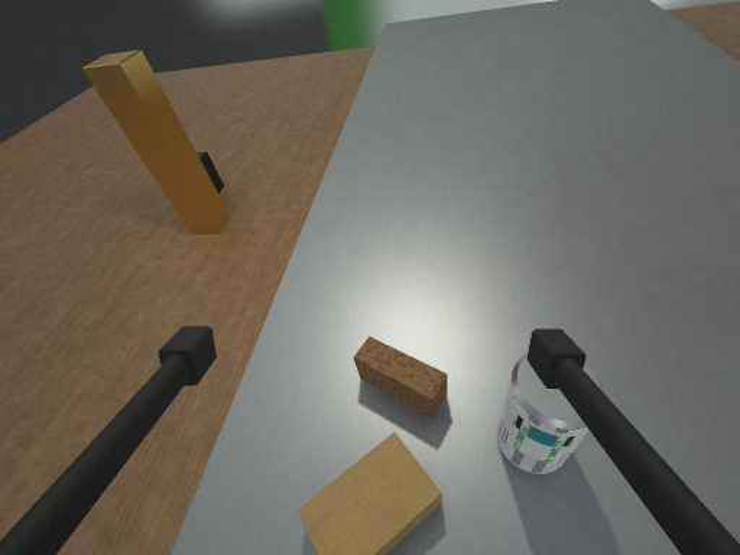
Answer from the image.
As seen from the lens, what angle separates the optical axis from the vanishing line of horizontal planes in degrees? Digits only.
47
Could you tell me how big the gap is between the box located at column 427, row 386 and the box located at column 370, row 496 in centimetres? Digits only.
4.2
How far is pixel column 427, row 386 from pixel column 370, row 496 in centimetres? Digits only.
11.1
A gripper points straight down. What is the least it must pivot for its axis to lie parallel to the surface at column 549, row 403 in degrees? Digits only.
90
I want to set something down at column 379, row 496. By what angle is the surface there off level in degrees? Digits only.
0
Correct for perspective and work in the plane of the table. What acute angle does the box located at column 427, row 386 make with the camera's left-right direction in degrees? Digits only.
34
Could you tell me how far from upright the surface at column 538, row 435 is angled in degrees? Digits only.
0
